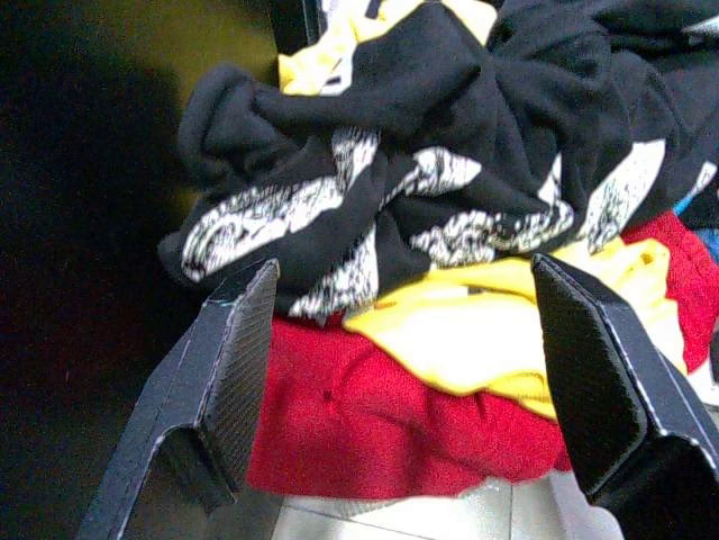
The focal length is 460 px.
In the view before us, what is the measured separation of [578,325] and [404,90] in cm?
13.8

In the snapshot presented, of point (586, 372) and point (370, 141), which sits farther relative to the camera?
point (370, 141)

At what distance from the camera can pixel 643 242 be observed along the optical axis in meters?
0.256

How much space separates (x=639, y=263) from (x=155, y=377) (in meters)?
0.260

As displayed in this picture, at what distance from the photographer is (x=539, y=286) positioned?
107 millimetres

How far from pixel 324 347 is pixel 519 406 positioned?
0.103 metres

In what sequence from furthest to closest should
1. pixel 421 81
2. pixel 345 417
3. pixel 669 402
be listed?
pixel 345 417 → pixel 421 81 → pixel 669 402

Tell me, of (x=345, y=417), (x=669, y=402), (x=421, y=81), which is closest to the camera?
(x=669, y=402)

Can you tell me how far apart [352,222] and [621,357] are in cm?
13.6

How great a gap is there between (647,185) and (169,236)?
25.6cm

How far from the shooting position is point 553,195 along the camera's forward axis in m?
0.232

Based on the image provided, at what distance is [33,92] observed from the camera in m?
0.166

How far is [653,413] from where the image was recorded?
64mm

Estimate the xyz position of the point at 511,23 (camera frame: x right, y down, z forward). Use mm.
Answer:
(81, -134, 247)

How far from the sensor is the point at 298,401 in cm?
24.1

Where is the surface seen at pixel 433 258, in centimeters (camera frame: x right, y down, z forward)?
(3.5, -0.6, 22.9)

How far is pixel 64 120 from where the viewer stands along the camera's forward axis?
18.1 cm

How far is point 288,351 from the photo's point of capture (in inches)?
9.51

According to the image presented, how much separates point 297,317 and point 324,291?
0.038m

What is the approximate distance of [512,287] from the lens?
234 mm

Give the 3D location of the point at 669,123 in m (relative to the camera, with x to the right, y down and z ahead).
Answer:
(0.164, -0.079, 0.243)

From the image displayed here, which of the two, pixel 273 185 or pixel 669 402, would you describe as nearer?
pixel 669 402

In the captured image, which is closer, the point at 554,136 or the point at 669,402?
the point at 669,402
